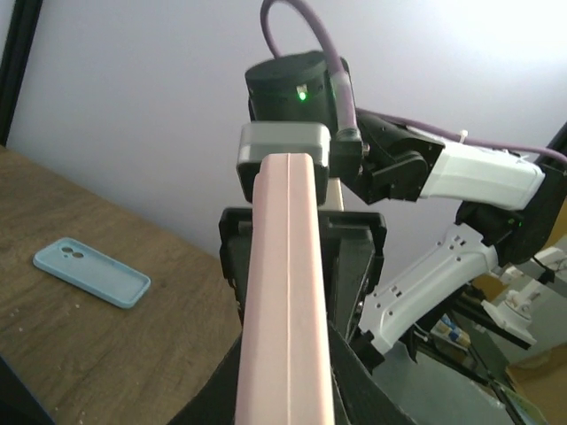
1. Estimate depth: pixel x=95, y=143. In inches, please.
approximately 29.3 in
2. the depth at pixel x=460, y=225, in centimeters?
approximately 46.0 cm
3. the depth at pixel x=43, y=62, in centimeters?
approximately 70.3 cm
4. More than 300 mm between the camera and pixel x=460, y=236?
yes
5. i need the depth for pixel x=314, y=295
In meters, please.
approximately 0.069 m
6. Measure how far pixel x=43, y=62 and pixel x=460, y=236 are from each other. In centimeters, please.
approximately 84.0 cm
